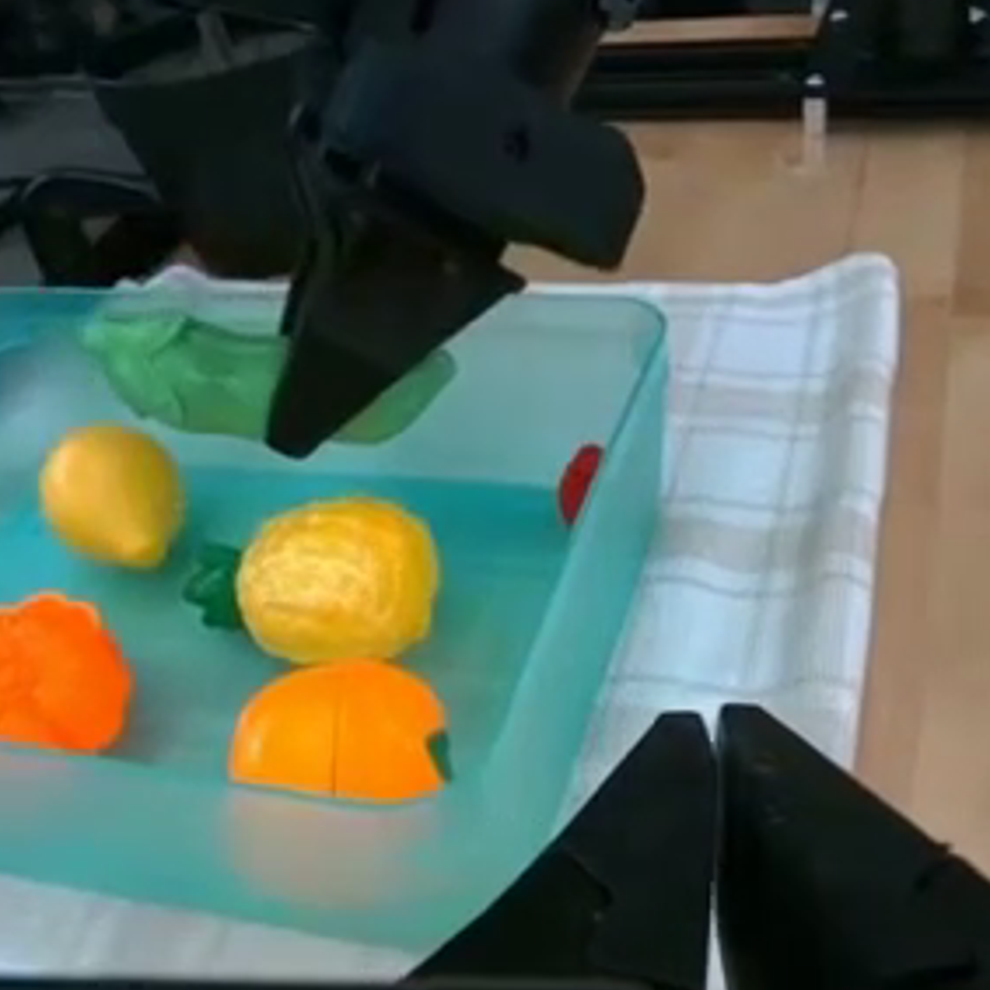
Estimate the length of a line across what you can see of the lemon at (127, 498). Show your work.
Real span ≈ 4.4 cm
Opposite edges: (43, 471), (182, 517)
Span in the image = sqrt((182 - 43)^2 + (517 - 471)^2) = 146 px
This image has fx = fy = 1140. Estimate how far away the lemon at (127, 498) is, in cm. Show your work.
Distance = focal length * real span / span in the image = 1140 * 4.4 / 146 = 34.4 cm
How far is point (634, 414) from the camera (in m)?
0.292
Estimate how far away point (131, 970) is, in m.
0.259
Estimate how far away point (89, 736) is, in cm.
28.9
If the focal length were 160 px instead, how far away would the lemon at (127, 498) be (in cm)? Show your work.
Distance = focal length * real span / span in the image = 160 * 4.4 / 146 = 4.8 cm
